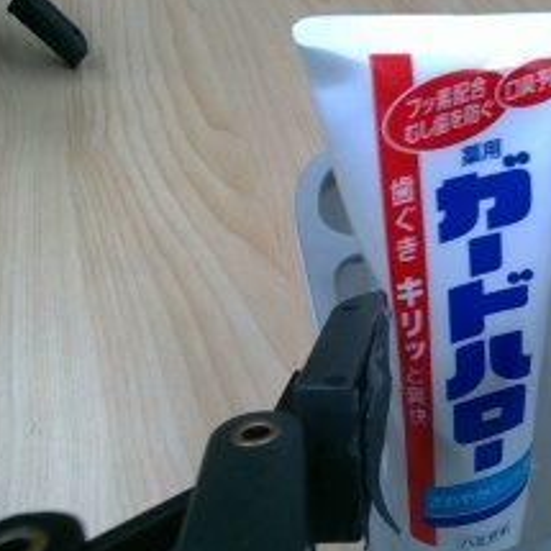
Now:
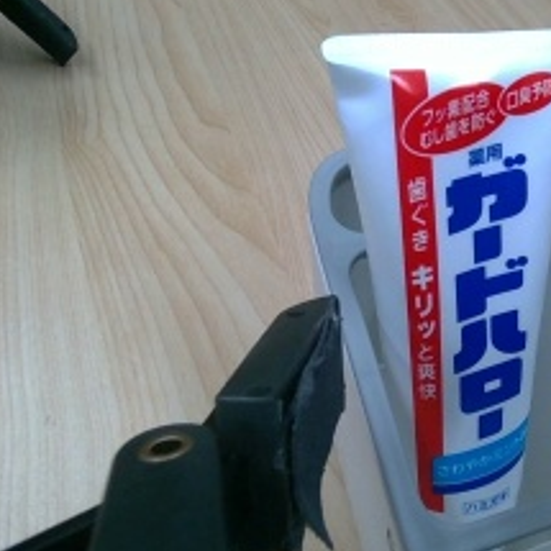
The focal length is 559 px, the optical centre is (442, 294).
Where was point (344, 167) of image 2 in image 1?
[331, 167]
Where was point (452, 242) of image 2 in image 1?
[444, 251]
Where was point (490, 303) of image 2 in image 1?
[489, 322]
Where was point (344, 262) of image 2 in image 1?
[330, 268]
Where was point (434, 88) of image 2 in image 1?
[421, 75]
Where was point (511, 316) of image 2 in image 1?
[513, 337]
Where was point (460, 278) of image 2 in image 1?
[453, 293]
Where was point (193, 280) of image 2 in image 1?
[192, 286]
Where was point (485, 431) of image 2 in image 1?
[482, 464]
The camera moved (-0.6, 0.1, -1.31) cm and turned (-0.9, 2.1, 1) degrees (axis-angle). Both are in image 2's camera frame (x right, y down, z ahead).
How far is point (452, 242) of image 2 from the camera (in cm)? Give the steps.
Same point in image 1: (444, 251)
Lens distortion: small
Without the rotation = (444, 251) rotated by (0.9, -2.1, -1) degrees = (423, 242)
Shift in x = 423 - 452 = -29 px
Pixels from centre = 423 - 442 = -19 px
Depth = (focal length * move right - pixels from centre * move ahead) / shift = (559 * (-0.6) - (-19) * (-1.31)) / (-29) = (-335.4 - 24.89) / (-29) = -360.29 / (-29) = 12.4 cm
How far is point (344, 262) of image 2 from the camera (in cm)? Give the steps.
Same point in image 1: (330, 268)
Lens distortion: small
Without the rotation = (330, 268) rotated by (0.9, -2.1, -1) degrees = (308, 261)
Shift in x = 308 - 344 = -36 px
Pixels from centre = 308 - 442 = -134 px
Depth = (focal length * move right - pixels from centre * move ahead) / shift = (559 * (-0.6) - (-134) * (-1.31)) / (-36) = (-335.4 - 175.54) / (-36) = -510.94 / (-36) = 14.2 cm
